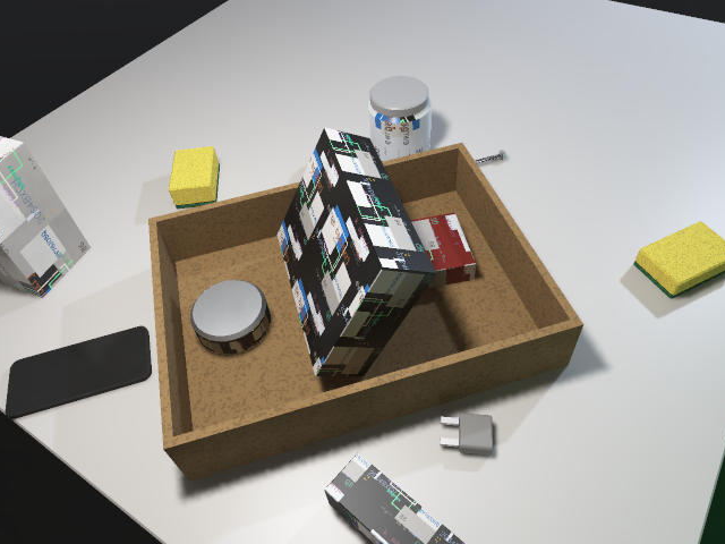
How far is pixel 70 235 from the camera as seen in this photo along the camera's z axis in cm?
73.5

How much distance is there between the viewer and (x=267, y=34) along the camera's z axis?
111.3 cm

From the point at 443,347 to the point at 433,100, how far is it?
0.472 meters

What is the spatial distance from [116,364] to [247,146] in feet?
1.304

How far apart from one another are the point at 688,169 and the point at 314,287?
55.0 centimetres

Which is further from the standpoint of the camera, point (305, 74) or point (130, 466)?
point (305, 74)

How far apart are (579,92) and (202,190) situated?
606 mm

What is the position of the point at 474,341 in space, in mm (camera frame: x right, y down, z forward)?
(122, 76, 632)

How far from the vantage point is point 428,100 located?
797 millimetres

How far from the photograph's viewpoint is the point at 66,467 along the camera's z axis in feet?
4.428

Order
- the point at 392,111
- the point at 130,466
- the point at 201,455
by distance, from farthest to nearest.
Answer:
1. the point at 392,111
2. the point at 130,466
3. the point at 201,455

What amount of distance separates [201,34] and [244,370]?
78.1cm

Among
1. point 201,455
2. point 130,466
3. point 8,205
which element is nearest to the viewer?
point 201,455

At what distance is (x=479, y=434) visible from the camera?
0.550m

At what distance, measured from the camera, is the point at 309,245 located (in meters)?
0.628

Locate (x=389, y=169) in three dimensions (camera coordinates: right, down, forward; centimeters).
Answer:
(3.4, -12.9, 72.8)

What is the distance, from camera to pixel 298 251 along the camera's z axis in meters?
0.655

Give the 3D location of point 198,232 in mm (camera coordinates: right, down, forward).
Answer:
(-202, -48, 717)

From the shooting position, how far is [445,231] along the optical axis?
2.293 feet

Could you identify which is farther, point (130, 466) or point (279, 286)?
point (279, 286)

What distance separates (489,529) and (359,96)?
69.2 cm

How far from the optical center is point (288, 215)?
69.2 cm

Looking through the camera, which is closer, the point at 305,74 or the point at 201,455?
the point at 201,455
